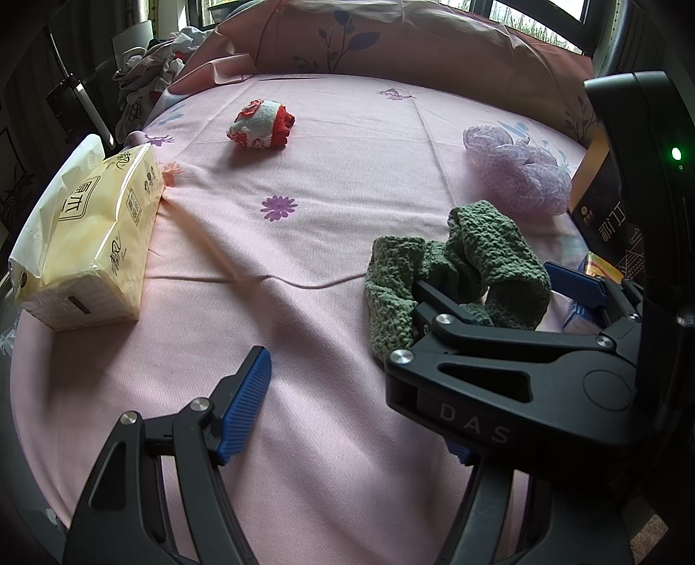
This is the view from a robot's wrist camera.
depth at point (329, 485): 83 mm
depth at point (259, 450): 90 mm
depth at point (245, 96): 287 mm
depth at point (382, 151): 217 mm
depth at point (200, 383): 103 mm
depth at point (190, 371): 106 mm
